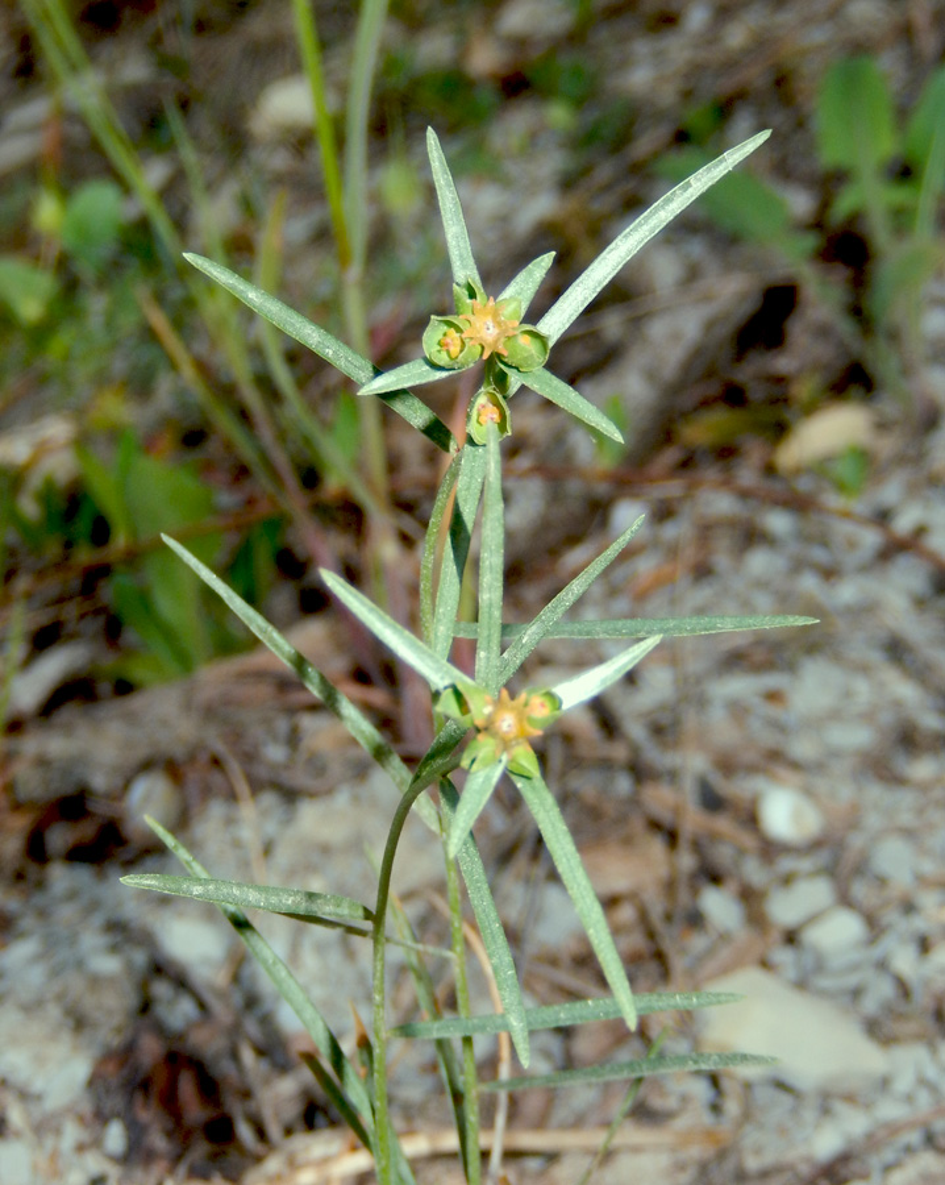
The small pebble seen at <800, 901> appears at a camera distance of 0.158m.
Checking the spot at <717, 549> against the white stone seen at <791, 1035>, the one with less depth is the white stone seen at <791, 1035>.
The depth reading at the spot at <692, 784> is 0.171m.
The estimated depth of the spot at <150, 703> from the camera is 0.184m.
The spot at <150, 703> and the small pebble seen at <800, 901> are 0.077m apart.
